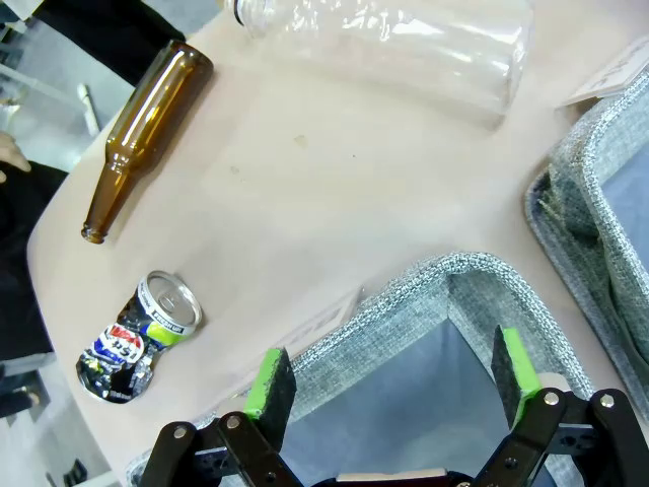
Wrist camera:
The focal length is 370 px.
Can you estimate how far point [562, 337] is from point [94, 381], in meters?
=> Around 0.324 m, point to point.
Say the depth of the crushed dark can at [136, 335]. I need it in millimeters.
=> That's 245 mm.
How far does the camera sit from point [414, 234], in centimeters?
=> 24.0 cm.
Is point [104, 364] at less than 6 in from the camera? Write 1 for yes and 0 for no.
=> 0
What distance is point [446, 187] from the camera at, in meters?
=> It's roughly 0.237 m from the lens.
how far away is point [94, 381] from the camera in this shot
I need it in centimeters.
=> Approximately 24.9 cm.
